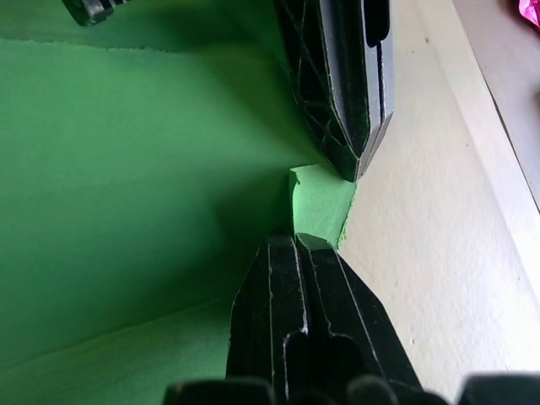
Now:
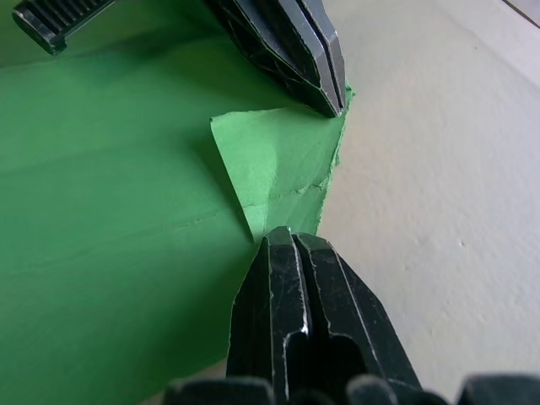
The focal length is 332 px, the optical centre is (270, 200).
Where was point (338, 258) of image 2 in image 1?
on the gripper
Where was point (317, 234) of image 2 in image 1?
hidden
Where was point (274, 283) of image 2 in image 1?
on the gripper
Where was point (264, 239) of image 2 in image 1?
on the gripper
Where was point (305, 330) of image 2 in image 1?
on the gripper
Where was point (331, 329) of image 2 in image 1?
on the gripper
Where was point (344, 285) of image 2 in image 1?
on the gripper
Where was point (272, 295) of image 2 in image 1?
on the gripper
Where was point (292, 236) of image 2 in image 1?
on the gripper
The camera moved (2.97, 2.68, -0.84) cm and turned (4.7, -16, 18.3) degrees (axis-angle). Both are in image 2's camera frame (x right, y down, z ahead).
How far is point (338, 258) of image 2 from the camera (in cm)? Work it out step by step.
Same point in image 1: it moves with the camera, so can't triangulate
Depth ≈ 7.7 cm
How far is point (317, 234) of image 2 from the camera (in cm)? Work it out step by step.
Same point in image 1: hidden, so can't triangulate
Depth ≈ 10.7 cm
